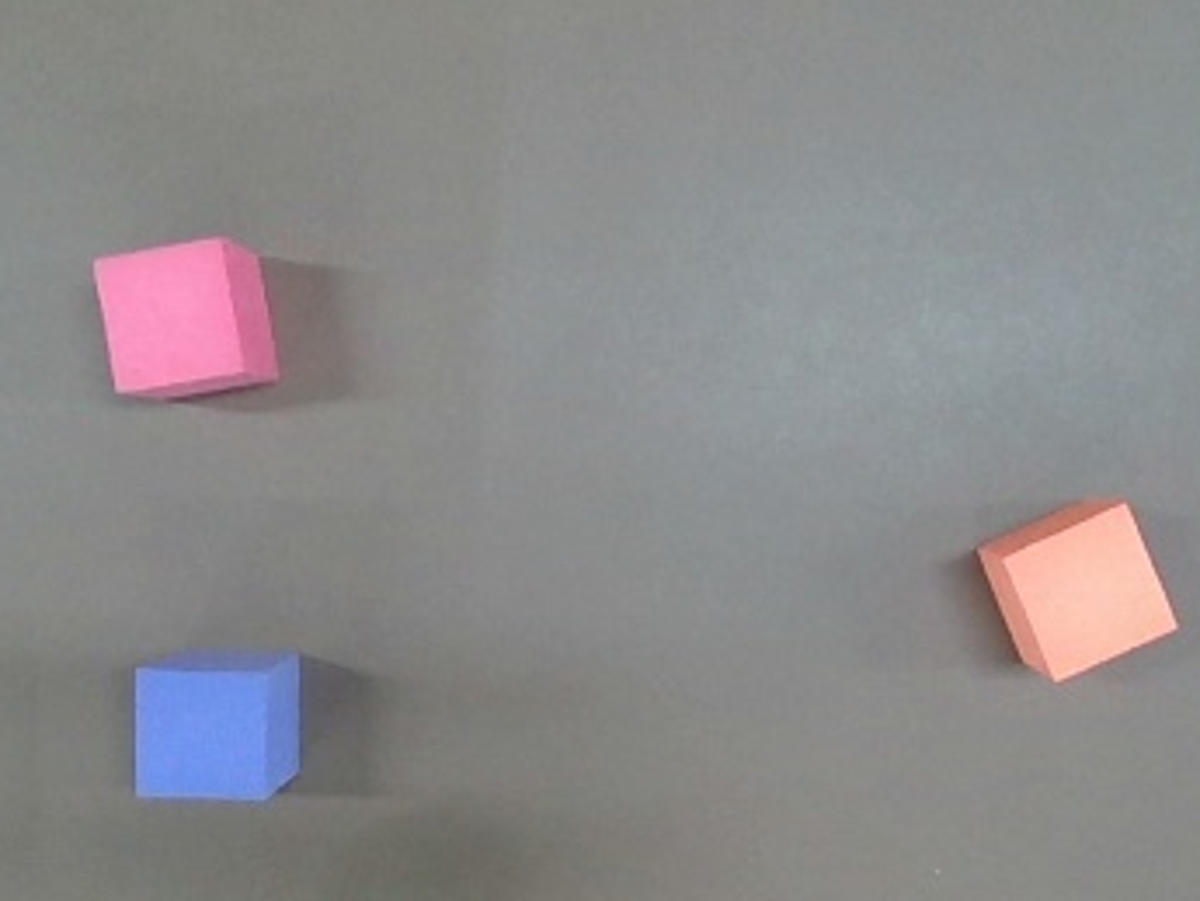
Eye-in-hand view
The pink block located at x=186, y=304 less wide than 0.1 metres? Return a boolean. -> true
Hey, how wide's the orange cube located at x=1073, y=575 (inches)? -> 2.6 inches
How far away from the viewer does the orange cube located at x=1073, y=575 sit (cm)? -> 59.4 centimetres
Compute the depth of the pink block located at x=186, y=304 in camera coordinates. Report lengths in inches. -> 23.2 inches
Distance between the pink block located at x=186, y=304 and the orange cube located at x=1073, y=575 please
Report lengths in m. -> 0.408 metres
